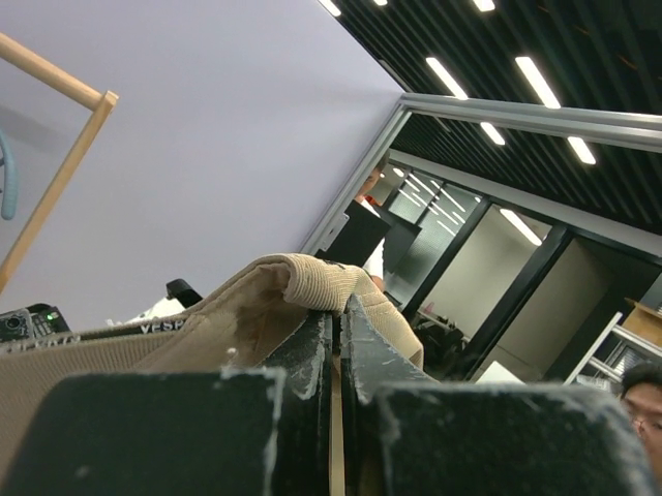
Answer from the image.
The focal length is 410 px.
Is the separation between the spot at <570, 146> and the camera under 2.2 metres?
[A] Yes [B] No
B
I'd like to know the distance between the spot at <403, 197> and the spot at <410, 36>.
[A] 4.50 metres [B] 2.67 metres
B
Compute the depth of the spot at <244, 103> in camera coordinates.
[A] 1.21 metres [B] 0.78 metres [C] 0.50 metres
B
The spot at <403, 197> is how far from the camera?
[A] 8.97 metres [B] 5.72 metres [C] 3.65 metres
B
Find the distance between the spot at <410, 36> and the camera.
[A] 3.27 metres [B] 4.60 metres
A
